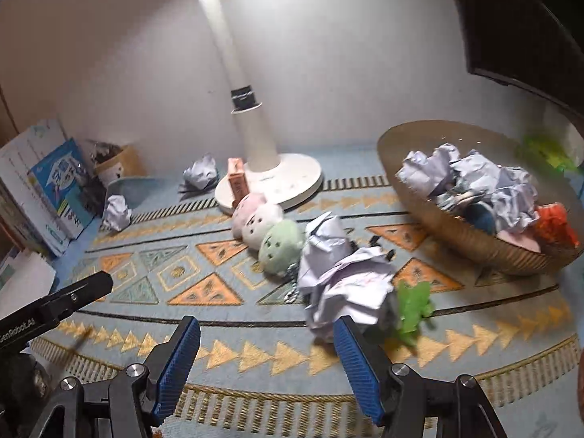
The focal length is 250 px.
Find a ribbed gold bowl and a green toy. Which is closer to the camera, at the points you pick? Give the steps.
Ribbed gold bowl: at (424, 135), depth ~ 25.1 cm
Green toy: at (283, 242), depth ~ 20.9 cm
Comparison: 20.9 < 25.1
Closer to the camera: green toy
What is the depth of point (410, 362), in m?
0.14
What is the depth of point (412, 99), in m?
0.29
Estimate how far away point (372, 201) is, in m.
0.27
